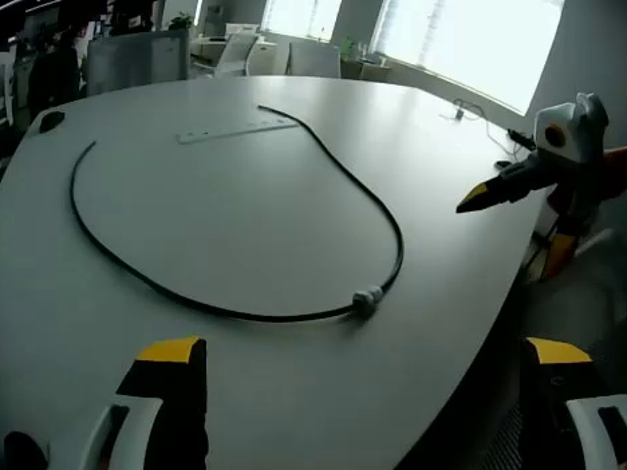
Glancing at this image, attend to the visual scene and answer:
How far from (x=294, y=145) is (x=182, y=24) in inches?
148.73

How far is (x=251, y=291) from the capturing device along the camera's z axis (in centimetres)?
27.8

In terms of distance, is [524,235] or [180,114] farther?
[180,114]

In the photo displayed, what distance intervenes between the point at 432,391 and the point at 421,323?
0.080m

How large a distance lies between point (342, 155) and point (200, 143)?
291mm

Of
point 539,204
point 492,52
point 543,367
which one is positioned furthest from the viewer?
point 492,52

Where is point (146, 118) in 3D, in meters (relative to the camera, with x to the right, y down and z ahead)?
(-0.431, -0.274, 0.577)

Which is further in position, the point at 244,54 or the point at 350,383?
the point at 244,54

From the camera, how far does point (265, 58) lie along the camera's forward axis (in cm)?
307.7

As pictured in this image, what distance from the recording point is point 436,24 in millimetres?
2001

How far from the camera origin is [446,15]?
73.63 inches

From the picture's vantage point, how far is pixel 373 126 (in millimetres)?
772

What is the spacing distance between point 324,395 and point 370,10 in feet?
11.641

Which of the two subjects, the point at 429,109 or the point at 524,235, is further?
the point at 429,109

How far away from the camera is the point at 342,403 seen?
202 mm

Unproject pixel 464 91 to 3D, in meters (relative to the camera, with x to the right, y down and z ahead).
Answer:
(1.306, -1.287, 2.029)

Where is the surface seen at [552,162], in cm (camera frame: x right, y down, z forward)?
(24.1, -7.2, 20.6)

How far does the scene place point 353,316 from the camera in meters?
0.274

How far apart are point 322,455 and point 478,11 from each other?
296.3cm

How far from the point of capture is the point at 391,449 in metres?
0.172

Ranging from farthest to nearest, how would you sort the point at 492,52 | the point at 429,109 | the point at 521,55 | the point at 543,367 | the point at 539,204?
the point at 492,52, the point at 521,55, the point at 429,109, the point at 539,204, the point at 543,367

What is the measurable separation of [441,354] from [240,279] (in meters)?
0.219

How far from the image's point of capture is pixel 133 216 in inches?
12.78
